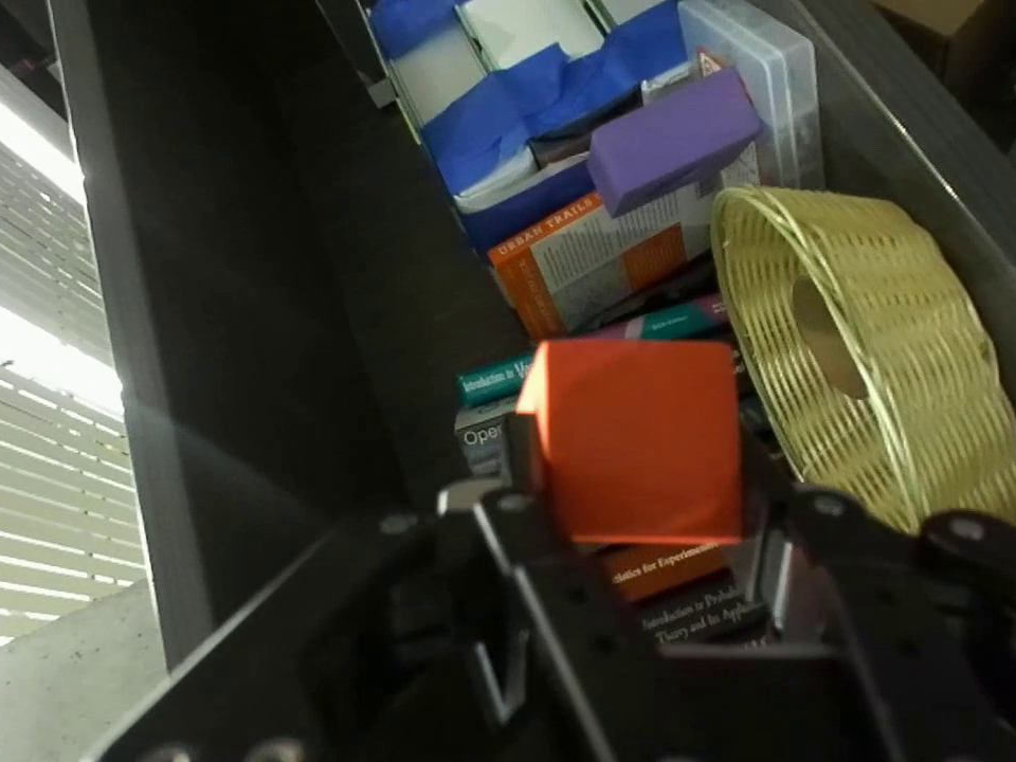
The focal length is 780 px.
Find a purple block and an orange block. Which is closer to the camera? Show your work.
Purple block: at (675, 138), depth ≈ 38.4 cm
Orange block: at (639, 428), depth ≈ 14.8 cm
Depths: 14.8 < 38.4
Closer to the camera: orange block
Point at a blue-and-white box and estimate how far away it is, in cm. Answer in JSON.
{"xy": [512, 105], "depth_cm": 47.4}
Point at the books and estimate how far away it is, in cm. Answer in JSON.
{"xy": [692, 614], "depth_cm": 44.4}
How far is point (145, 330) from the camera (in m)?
0.374
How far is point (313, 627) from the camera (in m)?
0.094
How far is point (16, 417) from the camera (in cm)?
414.5
